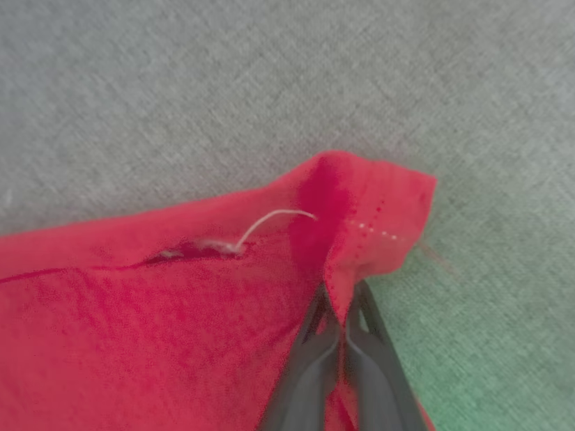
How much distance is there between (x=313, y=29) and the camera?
99 millimetres

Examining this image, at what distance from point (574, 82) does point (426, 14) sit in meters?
0.05

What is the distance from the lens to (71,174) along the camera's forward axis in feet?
0.34

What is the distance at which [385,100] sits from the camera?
9.8cm

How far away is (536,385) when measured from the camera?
92 mm

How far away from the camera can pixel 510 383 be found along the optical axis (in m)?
0.09

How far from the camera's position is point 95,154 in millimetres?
102

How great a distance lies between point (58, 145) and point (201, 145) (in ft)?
0.13

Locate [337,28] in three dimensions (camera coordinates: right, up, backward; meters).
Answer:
(0.015, 0.054, -0.099)

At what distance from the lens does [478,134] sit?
0.318 ft

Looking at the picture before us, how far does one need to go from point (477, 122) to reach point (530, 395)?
0.08m

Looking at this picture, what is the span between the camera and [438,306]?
0.09 meters

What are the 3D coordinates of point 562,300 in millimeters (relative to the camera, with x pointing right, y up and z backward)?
(84, -26, -94)

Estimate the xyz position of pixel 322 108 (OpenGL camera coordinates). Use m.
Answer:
(0.010, 0.030, -0.098)

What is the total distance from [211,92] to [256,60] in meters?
0.01

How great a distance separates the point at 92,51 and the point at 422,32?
94 mm

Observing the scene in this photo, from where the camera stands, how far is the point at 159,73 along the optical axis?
0.10 meters
